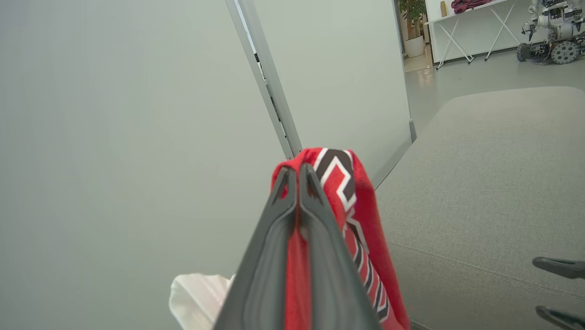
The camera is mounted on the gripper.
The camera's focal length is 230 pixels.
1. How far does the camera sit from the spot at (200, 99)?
Its depth is about 55.1 centimetres.
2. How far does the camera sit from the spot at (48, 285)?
Its depth is about 37.9 centimetres.
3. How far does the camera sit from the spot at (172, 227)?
Its depth is about 52.5 centimetres.
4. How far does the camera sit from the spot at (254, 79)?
Its depth is about 65.3 centimetres.
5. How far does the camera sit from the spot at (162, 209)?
Its depth is about 51.0 centimetres.
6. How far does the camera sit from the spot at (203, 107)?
Its depth is about 55.6 centimetres.
